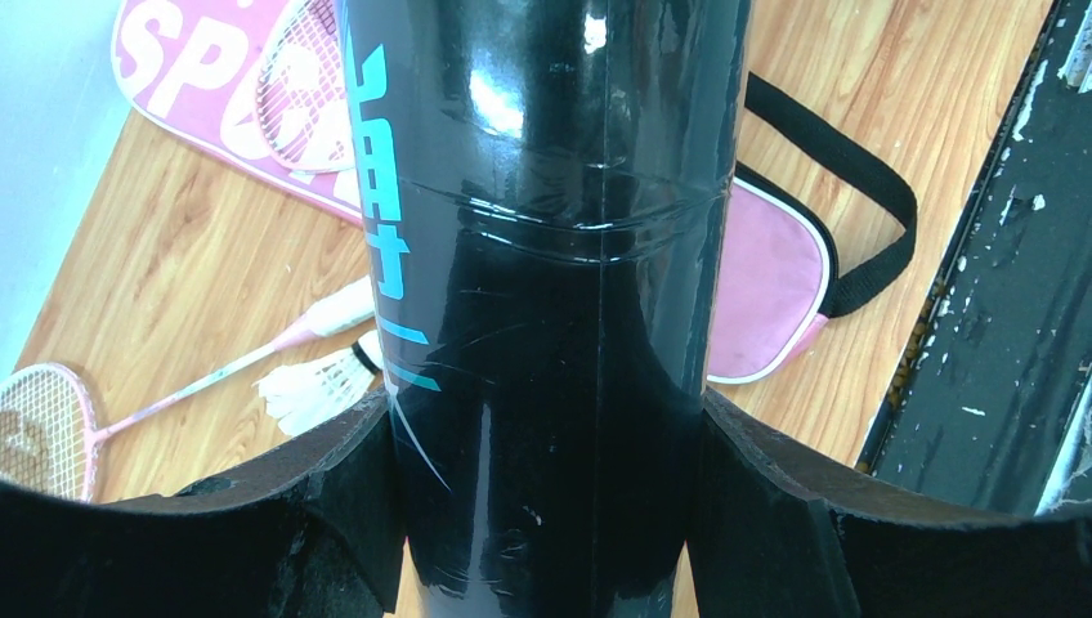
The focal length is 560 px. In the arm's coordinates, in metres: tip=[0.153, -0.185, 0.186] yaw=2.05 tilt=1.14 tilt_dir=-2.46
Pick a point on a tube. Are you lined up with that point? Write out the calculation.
Tube: pixel (544, 110)
Going straight down, the gripper lands at: (551, 379)
Error right in the picture ≈ 0.031 m
Error up in the picture ≈ 0.029 m
Picture right, in the arm's axes = (cos(yaw), sin(yaw)) = (cos(2.05), sin(2.05)) = (-0.461, 0.887)
Picture up, in the arm's axes = (-sin(yaw), cos(yaw)) = (-0.887, -0.461)
Move = error right · picture right + error up · picture up = 0.031 · (-0.461, 0.887) + 0.029 · (-0.887, -0.461) = (-0.040, 0.014) m
New position = tip + move = (0.153, -0.185) + (-0.040, 0.014) = (0.113, -0.171) m
Distance to move = √((-0.040)² + 0.014²) = 0.042 m
Lined up (within 0.02 m)? 0.042 ≥ 0.02, so no
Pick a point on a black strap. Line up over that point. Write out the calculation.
Black strap: pixel (805, 129)
Going straight down, the gripper lands at: (551, 379)
Error right in the picture ≈ 0.077 m
Error up in the picture ≈ 0.150 m
Picture right, in the arm's axes = (cos(yaw), sin(yaw)) = (cos(2.05), sin(2.05)) = (-0.461, 0.887)
Picture up, in the arm's axes = (-sin(yaw), cos(yaw)) = (-0.887, -0.461)
Move = error right · picture right + error up · picture up = 0.077 · (-0.461, 0.887) + 0.150 · (-0.887, -0.461) = (-0.169, -0.001) m
New position = tip + move = (0.153, -0.185) + (-0.169, -0.001) = (-0.016, -0.186) m
Distance to move = √((-0.169)² + (-0.001)²) = 0.169 m
Lined up already (within 0.02 m)? 0.169 ≥ 0.02, so no
